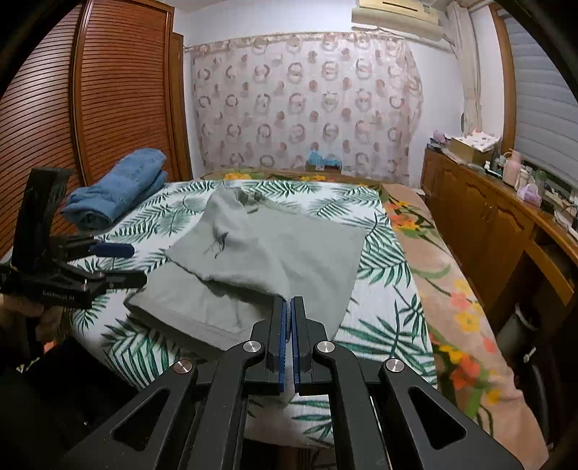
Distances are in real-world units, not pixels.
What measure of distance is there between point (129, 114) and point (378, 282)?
137.3 cm

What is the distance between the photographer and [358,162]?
2078 millimetres

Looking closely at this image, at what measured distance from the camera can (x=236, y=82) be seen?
183.7cm

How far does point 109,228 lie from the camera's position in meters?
0.39

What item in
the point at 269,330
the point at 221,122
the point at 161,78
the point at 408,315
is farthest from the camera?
the point at 221,122

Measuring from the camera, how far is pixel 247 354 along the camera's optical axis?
3.01 inches

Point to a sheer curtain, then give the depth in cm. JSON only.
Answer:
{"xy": [307, 104], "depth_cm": 188.2}

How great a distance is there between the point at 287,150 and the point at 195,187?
6.076 ft

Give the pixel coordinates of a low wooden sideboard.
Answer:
(480, 217)

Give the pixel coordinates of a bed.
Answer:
[393, 260]

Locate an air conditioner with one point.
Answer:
[398,13]

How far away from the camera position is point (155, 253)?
0.31 m

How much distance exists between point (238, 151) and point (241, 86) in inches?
28.71

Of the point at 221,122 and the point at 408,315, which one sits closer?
the point at 408,315

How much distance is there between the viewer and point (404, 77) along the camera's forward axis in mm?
1495

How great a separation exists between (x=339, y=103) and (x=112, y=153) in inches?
76.43

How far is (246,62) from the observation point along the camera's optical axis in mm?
1703

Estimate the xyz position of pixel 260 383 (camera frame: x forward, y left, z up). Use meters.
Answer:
(0.068, 0.009, -0.046)

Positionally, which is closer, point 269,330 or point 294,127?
point 269,330

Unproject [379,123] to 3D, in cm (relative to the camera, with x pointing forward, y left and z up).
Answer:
(181.9, -90.7, 121.2)

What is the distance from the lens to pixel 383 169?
6.693 ft
